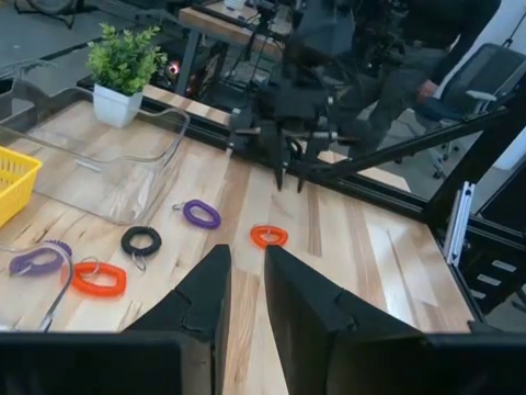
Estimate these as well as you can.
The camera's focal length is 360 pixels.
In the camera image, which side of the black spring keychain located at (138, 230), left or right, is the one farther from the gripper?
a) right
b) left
b) left
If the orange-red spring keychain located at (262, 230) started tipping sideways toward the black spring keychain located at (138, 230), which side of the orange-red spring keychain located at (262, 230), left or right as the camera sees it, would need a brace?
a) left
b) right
a) left
